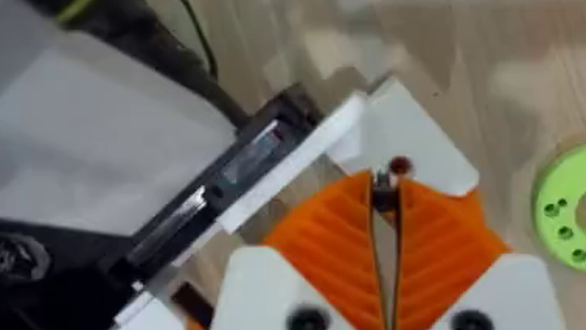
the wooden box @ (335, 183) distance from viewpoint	not in the image
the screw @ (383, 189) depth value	0.183 m
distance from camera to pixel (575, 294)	0.388 m
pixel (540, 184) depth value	0.365 m
